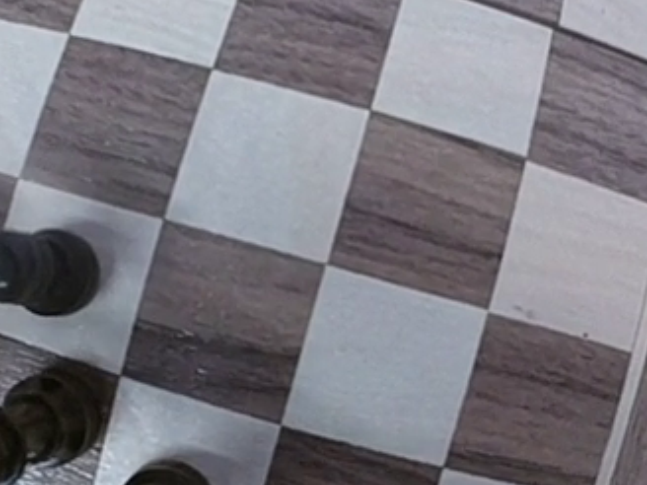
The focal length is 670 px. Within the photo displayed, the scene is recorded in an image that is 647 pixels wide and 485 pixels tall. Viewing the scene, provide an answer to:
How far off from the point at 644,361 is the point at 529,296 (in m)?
0.03

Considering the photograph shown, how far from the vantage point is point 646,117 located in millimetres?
123

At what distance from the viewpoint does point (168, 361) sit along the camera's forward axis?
0.12m

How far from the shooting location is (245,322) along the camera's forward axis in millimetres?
118

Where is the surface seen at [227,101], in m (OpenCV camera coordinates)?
(-0.018, -0.026, 0.121)

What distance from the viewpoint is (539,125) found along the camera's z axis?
0.401 ft

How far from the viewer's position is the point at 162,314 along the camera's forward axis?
11.7cm

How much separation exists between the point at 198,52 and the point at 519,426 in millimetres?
92

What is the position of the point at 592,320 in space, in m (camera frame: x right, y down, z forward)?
(0.051, 0.015, 0.119)

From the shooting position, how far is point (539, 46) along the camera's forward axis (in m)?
0.12

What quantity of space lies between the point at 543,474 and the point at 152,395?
7.4cm

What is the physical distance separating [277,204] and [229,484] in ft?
0.17

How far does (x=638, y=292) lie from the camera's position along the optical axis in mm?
120

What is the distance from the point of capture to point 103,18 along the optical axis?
0.12 m

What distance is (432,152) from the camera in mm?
121

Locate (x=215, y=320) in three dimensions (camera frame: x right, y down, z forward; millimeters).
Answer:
(-19, 14, 117)

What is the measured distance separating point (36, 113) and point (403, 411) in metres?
0.09

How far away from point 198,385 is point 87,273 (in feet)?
0.09
